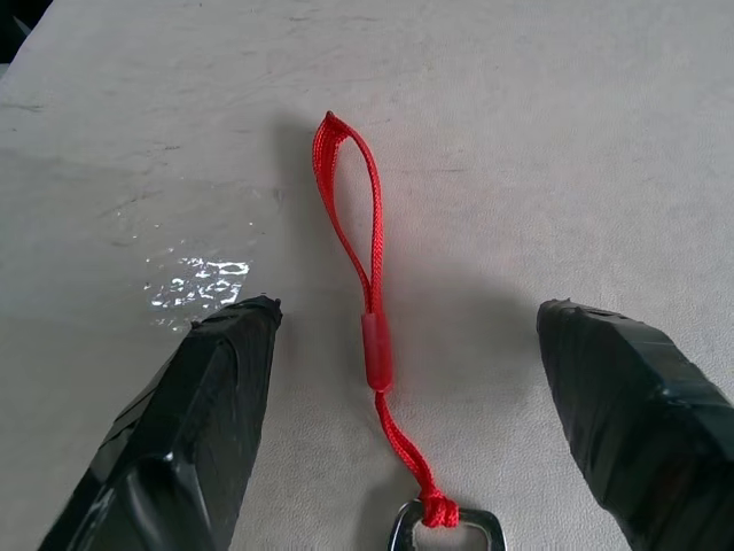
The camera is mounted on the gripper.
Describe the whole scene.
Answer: A red cord loop with a red sleeve lies on a pale, lightly textured surface, with a metal ring at its lower end partly out of view. Two black-wrapped gripper fingers sit on either side of it. A shiny reflection shows on the surface to the left.
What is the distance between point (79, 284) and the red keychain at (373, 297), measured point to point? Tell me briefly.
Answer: Approximately 0.072 meters.
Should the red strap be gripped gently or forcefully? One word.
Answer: Gently
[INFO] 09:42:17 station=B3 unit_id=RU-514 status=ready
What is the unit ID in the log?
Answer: The unit ID is RU-514.
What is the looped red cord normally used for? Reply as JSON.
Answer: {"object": "looped red cord", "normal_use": "attaching to and carrying small items"}
